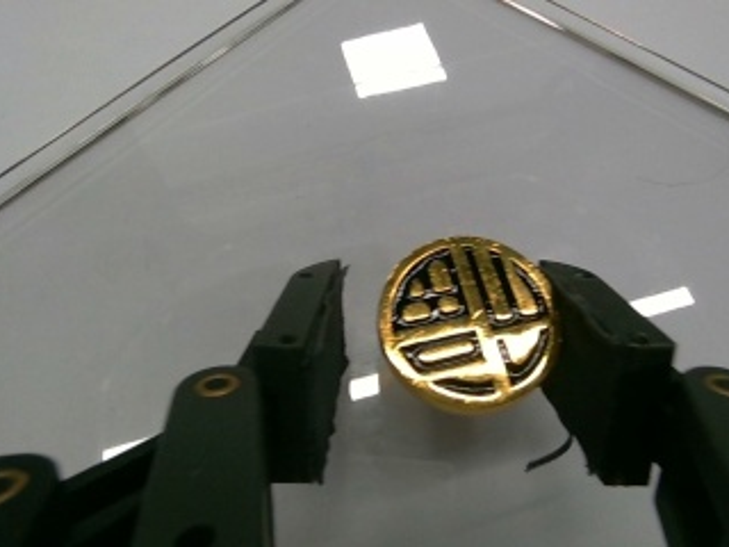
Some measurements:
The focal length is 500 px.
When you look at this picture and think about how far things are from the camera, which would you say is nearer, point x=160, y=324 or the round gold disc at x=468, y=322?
round gold disc at x=468, y=322
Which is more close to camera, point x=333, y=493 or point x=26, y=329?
point x=333, y=493
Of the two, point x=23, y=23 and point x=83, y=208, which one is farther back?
point x=23, y=23
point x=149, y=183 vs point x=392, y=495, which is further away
point x=149, y=183
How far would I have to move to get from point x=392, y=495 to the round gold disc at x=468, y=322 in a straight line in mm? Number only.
52
